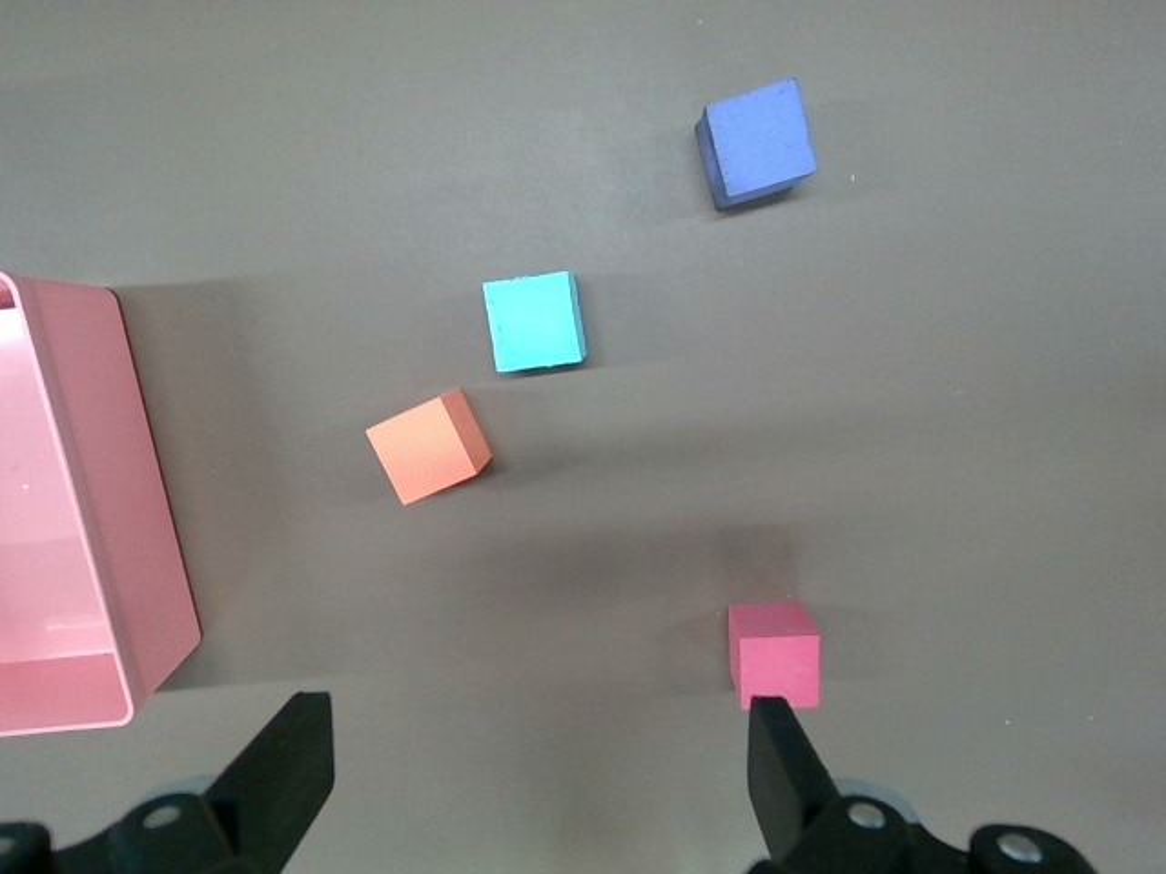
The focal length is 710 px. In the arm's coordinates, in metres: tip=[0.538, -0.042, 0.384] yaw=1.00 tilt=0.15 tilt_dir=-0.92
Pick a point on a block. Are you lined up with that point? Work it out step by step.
Block: at (430, 447)
Where the gripper would land: (601, 408)
Error right in the picture: about -0.117 m
Error up in the picture: about -0.014 m
Picture right, in the arm's axes = (cos(yaw), sin(yaw)) = (cos(1.00), sin(1.00)) = (0.540, 0.841)
Picture up, in the arm's axes = (-sin(yaw), cos(yaw)) = (-0.841, 0.540)
Move = error right * picture right + error up * picture up = -0.117 * (0.540, 0.841) + (-0.014) * (-0.841, 0.540) = (-0.051, -0.106) m
Goal = tip + move = (0.538, -0.042) + (-0.051, -0.106) = (0.487, -0.148) m
Distance to move = sqrt((-0.051)^2 + (-0.106)^2) = 0.118 m
Lined up (within 0.02 m)? 0.118 >= 0.02, so no
